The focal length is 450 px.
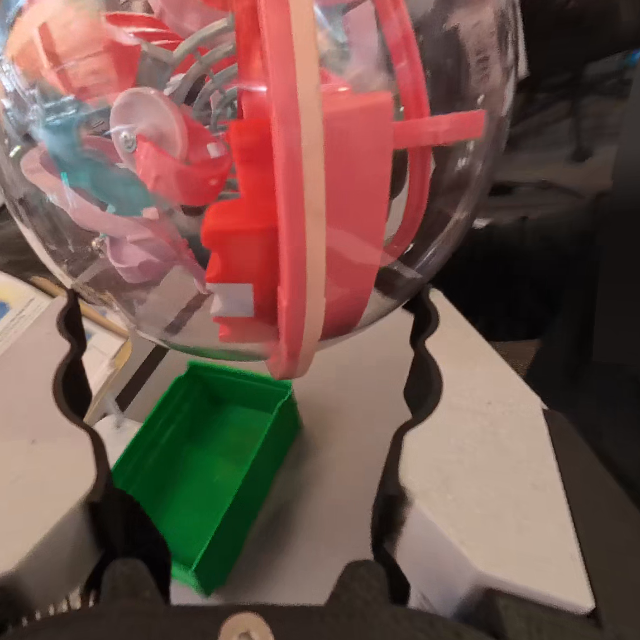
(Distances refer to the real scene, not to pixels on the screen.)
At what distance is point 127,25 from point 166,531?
702 millimetres

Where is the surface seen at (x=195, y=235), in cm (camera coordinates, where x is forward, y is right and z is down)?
(8.8, -2.6, -1.7)

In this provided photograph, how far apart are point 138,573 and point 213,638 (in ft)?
0.047

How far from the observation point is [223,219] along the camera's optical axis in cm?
8.1

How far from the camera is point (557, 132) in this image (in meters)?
2.420

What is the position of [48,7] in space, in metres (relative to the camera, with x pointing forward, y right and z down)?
(0.081, -0.054, -0.061)

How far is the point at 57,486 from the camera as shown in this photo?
0.209ft

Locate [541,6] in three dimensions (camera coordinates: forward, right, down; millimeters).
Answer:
(239, 100, -149)

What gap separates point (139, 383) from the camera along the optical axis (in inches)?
34.83

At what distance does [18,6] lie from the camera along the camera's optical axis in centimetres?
8.3

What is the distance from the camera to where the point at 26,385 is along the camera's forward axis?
0.267 feet

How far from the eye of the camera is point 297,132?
0.072 m

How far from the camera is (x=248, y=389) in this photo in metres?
0.709

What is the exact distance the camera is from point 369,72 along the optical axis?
0.083 m
